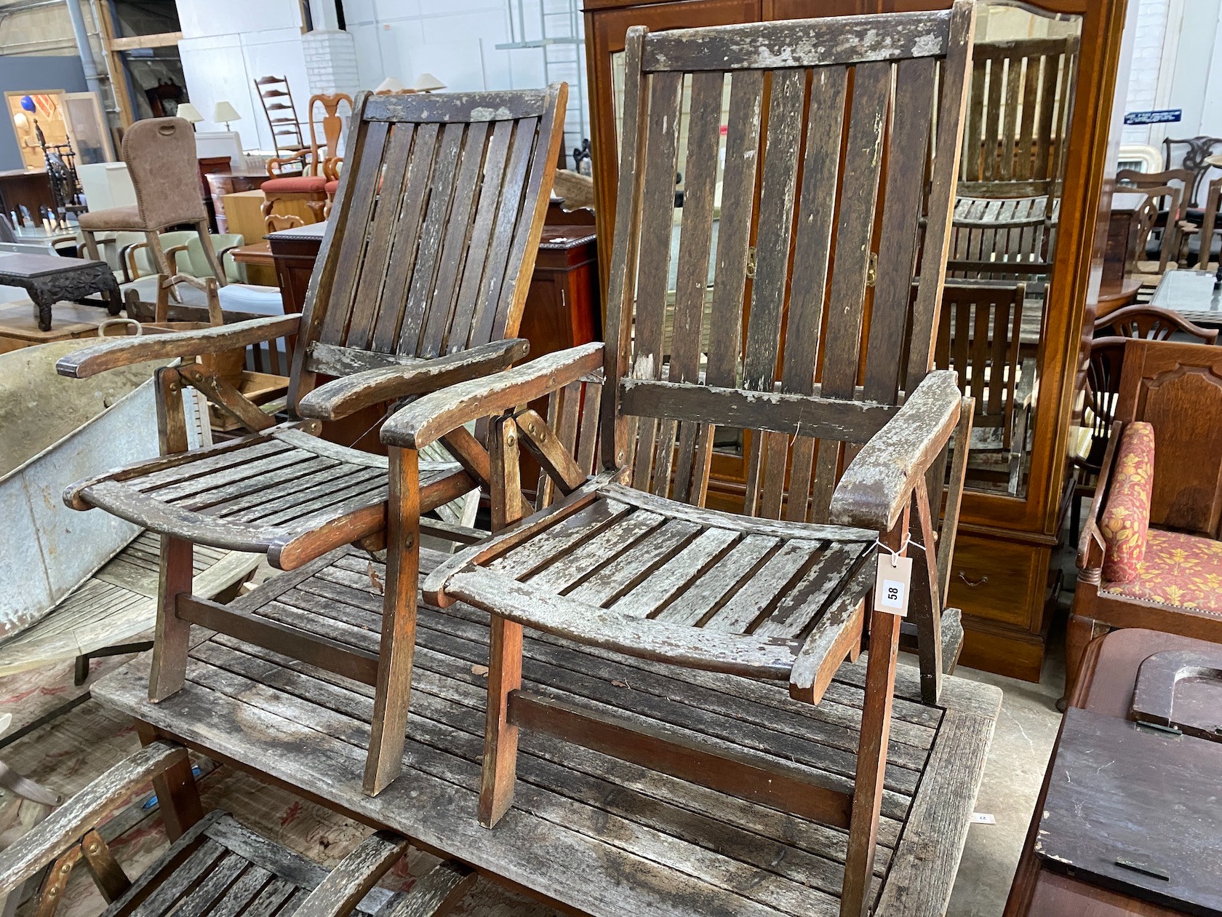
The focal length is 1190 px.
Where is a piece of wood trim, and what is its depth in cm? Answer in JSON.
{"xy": [689, 758], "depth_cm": 155.8}
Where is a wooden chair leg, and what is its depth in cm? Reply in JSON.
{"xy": [397, 622], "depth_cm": 172.3}
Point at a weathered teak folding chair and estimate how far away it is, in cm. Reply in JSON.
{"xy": [381, 347], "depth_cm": 218.9}
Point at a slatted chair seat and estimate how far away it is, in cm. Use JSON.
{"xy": [673, 582], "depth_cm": 158.8}
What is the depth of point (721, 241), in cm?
189.3
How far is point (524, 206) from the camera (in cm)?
205.1
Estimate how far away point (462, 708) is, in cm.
191.5
